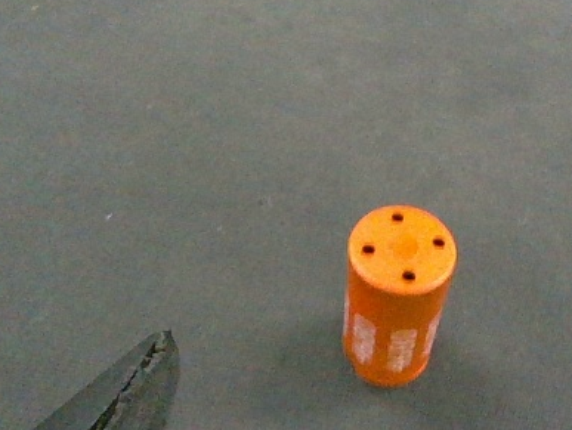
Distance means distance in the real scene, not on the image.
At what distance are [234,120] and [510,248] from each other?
19.7cm

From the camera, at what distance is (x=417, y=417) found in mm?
266

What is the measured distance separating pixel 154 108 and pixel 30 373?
19.0 cm

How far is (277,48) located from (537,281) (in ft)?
0.867

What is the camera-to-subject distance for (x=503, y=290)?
30.7 centimetres

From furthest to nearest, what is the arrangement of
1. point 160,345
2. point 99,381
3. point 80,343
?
point 80,343
point 160,345
point 99,381

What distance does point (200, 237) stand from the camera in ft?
1.114

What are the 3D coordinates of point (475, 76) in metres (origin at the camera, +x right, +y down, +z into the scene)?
(0.143, -0.106, 0.429)

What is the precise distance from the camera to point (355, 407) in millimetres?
269

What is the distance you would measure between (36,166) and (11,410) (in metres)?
0.155

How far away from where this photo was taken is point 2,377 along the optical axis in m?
0.293

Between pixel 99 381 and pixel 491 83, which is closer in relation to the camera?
pixel 99 381

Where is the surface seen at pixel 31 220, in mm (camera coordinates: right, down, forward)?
(-141, 3, 353)

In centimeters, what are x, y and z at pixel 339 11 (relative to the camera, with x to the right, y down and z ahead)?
(4.5, -17.3, 49.1)

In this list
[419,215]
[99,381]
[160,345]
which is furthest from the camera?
[419,215]

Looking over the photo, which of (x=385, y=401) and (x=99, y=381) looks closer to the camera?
(x=99, y=381)

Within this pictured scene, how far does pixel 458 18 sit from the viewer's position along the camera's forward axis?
0.486 metres

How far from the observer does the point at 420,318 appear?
0.737 ft

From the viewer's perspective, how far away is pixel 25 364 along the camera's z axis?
0.974 feet

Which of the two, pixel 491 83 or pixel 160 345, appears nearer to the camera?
pixel 160 345

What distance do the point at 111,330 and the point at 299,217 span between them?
114 mm

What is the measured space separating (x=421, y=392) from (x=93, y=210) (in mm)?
209

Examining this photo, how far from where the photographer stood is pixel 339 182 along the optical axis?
36.1 centimetres
